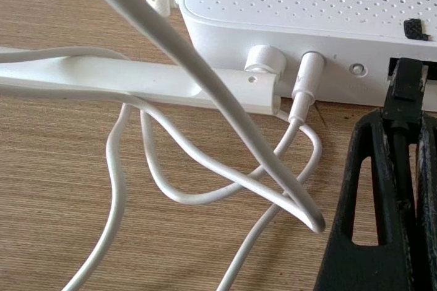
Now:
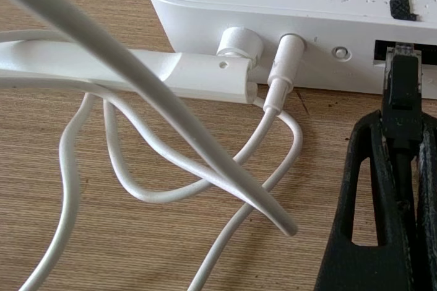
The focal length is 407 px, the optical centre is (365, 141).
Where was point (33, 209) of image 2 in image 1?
[75, 211]
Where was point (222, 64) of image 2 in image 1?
[251, 79]
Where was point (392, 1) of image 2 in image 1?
[405, 22]
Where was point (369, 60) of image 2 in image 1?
[383, 77]
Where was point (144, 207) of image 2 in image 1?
[176, 210]
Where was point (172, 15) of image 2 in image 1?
[204, 33]
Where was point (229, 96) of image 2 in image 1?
[257, 108]
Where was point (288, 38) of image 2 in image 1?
[310, 55]
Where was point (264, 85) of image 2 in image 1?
[287, 99]
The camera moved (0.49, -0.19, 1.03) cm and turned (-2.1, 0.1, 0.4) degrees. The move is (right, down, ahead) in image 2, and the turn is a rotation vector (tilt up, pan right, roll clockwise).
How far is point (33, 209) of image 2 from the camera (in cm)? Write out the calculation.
In image 1: (75, 211)
Lens distortion: small
Corrected for the turn = (75, 211) rotated by (2.1, -0.1, -0.4) degrees = (76, 198)
Disparity in x = 76 - 33 = 43 px
Pixels from centre = 76 - 365 = -289 px
Depth = (focal length · move right - pixels from centre · move ahead) / disparity = (407 · 0.49 - (-289) · 1.03) / 43 = (199.43 - (-297.67)) / 43 = 497.1 / 43 = 11.6 cm
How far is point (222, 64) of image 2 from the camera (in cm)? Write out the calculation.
In image 1: (251, 79)
Lens distortion: small
Corrected for the turn = (251, 79) rotated by (2.1, -0.1, -0.4) degrees = (249, 64)
Disparity in x = 249 - 222 = 27 px
Pixels from centre = 249 - 365 = -116 px
Depth = (focal length · move right - pixels from centre · move ahead) / disparity = (407 · 0.49 - (-116) · 1.03) / 27 = (199.43 - (-119.48)) / 27 = 318.91 / 27 = 11.8 cm
